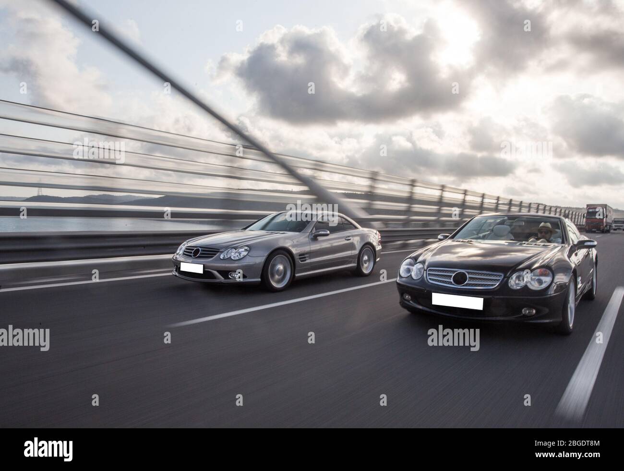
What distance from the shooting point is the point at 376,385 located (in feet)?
11.7

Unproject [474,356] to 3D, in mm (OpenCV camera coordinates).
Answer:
(1446, 1072, 4363)

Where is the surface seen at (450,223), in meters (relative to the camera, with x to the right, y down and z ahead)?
(6.55, -0.55, 23.28)

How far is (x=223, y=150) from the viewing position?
1166 centimetres

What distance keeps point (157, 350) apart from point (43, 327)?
151 centimetres

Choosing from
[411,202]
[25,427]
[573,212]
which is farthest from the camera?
[573,212]

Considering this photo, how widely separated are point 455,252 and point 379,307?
4.37 ft

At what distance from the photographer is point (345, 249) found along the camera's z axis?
344 inches

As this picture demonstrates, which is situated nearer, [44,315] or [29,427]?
[29,427]

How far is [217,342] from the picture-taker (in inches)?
181

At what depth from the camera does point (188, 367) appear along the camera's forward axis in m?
3.89

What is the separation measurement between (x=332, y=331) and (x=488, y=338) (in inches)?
61.5

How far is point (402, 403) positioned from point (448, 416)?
320mm

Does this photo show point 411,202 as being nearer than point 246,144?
No

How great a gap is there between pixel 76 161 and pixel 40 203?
99 centimetres

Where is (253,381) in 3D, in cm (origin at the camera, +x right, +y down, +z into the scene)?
(-43, 108, 360)

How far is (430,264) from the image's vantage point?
525 centimetres

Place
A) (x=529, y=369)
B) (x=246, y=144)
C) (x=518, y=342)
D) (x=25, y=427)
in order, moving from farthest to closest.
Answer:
(x=246, y=144) > (x=518, y=342) > (x=529, y=369) > (x=25, y=427)

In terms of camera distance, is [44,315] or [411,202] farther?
[411,202]

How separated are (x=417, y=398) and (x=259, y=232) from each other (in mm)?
4973

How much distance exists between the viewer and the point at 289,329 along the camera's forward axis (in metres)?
5.13

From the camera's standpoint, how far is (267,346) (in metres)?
4.50

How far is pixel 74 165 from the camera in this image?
327 inches
